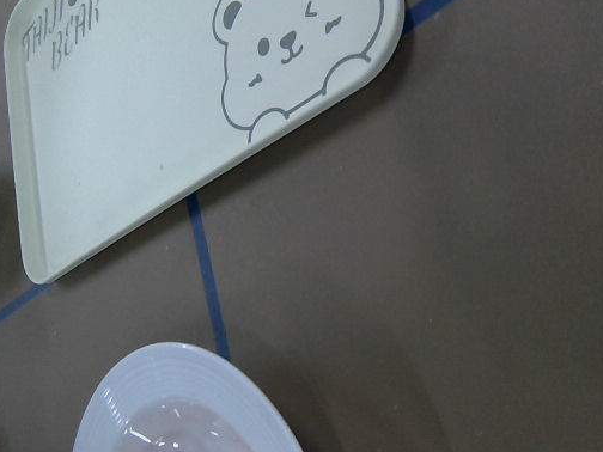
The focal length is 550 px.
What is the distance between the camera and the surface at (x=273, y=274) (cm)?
Looks like 30.0 centimetres.

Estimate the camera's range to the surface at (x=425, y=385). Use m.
0.236 metres from the camera.

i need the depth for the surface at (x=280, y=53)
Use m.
0.307 metres from the camera.

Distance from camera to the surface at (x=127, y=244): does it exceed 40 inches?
No

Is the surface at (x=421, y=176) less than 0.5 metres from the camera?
Yes

